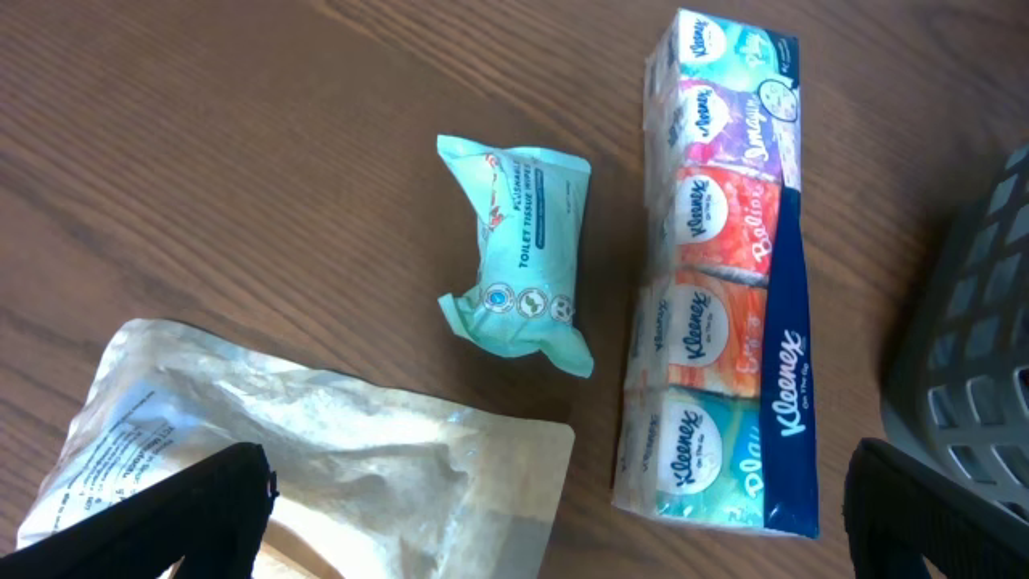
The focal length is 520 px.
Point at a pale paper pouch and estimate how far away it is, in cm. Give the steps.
Position in the image: (423, 480)
Edges: (70, 431), (558, 494)
Span in pixels = sqrt((558 - 70)^2 + (494 - 431)^2) = 492 px
Real span: about 20.9 cm
Depth = focal length * real span / span in pixels = 520 * 20.9 / 492 = 22.1 cm
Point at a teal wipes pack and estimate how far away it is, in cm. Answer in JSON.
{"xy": [523, 182], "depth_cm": 25.6}
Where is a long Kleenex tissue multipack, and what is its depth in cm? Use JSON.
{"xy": [716, 444], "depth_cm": 20.8}
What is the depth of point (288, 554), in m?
0.19
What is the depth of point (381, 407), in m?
0.25
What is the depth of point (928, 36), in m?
0.38
